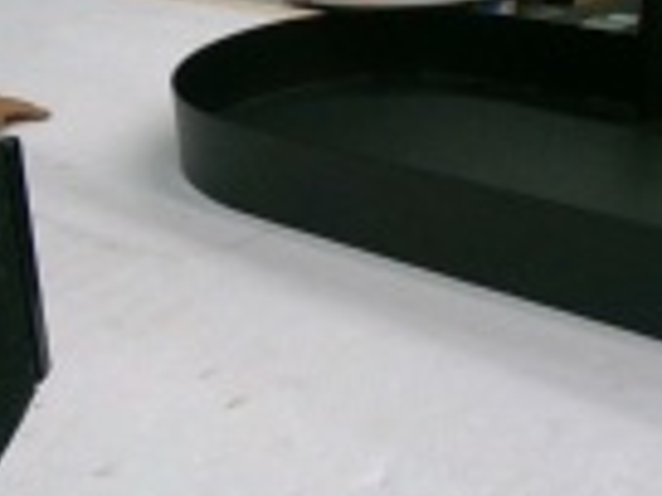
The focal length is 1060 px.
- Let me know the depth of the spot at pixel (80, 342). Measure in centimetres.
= 26.9
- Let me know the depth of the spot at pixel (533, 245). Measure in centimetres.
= 26.6
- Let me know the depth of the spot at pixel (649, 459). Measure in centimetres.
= 21.5
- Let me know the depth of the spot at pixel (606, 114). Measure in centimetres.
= 39.4
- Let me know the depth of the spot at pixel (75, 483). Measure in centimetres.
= 22.0
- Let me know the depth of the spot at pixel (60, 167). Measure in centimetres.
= 38.1
